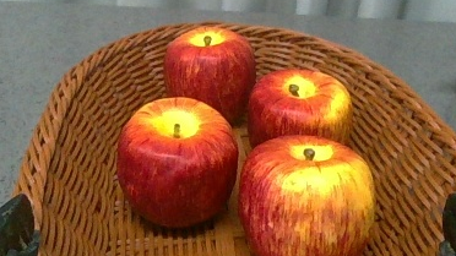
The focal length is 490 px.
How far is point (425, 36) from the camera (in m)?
0.60
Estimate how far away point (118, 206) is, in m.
0.30
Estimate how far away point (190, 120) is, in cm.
27.2
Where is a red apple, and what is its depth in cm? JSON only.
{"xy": [291, 101], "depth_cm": 30.5}
